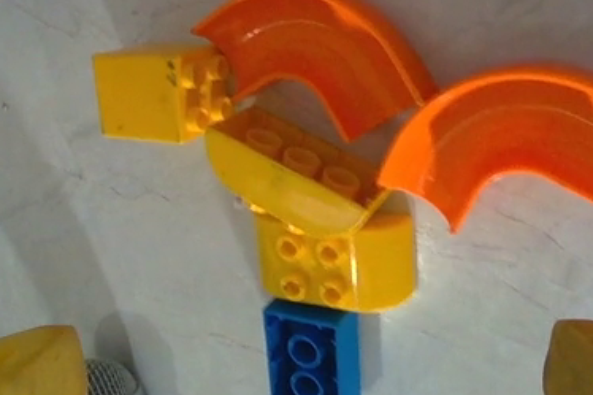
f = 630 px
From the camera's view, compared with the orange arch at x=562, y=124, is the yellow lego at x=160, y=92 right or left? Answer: left
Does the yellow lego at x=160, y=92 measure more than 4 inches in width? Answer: No.
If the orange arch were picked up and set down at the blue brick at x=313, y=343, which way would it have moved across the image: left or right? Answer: left
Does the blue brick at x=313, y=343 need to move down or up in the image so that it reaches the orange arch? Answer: up
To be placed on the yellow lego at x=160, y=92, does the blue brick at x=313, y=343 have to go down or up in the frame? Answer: up
